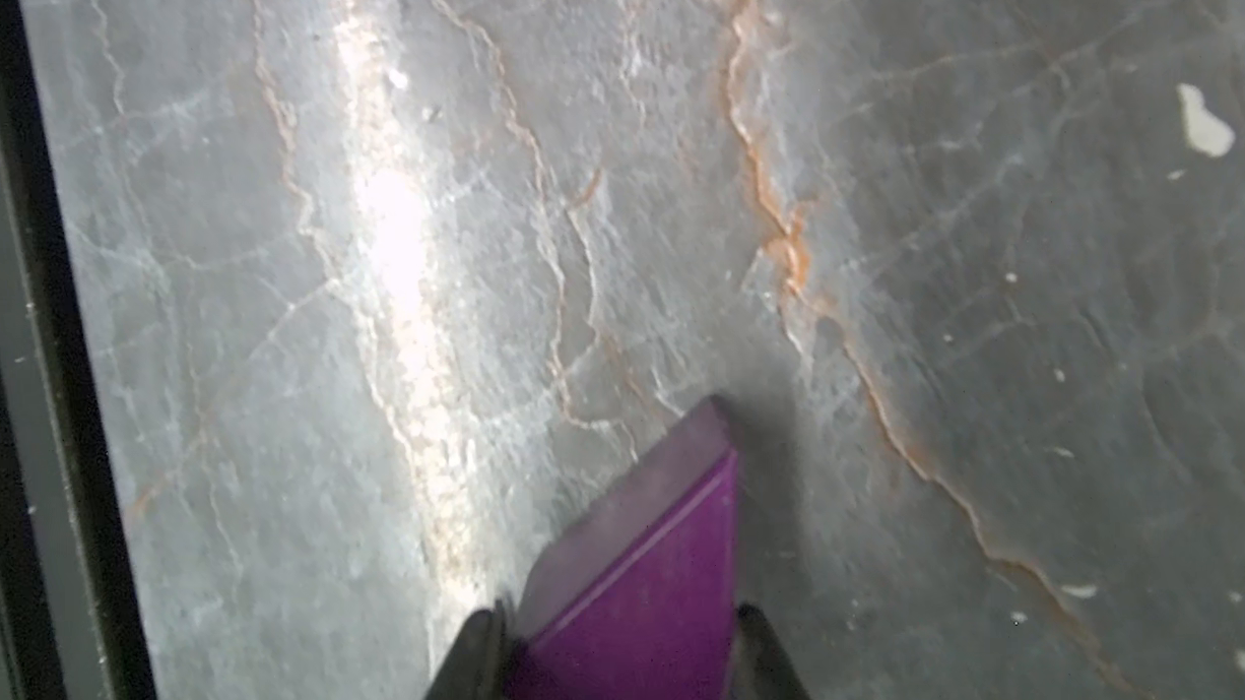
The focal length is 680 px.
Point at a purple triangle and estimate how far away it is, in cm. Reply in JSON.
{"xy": [615, 685], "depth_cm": 8.5}
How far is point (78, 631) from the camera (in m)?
0.119
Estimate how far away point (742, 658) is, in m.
0.082
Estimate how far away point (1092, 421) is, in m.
0.108
